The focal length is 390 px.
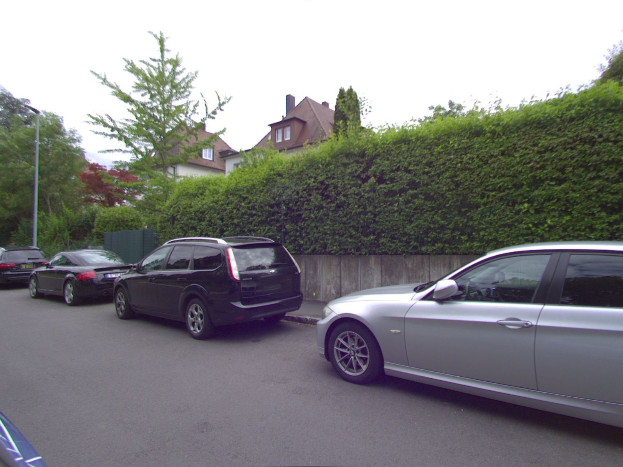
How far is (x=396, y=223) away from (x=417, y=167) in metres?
1.33

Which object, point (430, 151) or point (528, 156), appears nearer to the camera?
point (528, 156)

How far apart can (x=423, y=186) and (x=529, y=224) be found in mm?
2022

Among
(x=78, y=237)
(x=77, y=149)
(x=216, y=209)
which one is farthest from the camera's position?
(x=78, y=237)

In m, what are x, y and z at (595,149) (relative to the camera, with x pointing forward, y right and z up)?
(5.52, 4.04, 1.16)

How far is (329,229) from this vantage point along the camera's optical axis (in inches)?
360

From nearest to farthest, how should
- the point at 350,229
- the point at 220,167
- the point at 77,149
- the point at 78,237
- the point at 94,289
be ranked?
the point at 350,229 → the point at 94,289 → the point at 77,149 → the point at 78,237 → the point at 220,167

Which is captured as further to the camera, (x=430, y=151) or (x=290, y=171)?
(x=290, y=171)

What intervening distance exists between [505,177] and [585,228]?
132 centimetres

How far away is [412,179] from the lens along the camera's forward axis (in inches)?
349

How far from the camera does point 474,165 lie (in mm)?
6607

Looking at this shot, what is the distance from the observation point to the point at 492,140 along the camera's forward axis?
6574 mm

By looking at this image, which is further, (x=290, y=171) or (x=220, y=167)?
(x=220, y=167)

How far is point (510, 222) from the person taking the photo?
20.2 feet

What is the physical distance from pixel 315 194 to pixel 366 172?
1287 millimetres

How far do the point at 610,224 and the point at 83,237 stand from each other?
1108 inches

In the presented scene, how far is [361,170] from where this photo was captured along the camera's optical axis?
27.3ft

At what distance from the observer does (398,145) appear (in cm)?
799

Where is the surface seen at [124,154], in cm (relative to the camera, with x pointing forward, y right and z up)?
(2350, -1136, 467)

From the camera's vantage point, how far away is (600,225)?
5.47m

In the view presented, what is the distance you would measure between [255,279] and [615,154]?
5299 mm

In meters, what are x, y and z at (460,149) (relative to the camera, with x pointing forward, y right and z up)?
(6.95, 2.67, 1.46)

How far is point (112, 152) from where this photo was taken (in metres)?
23.3
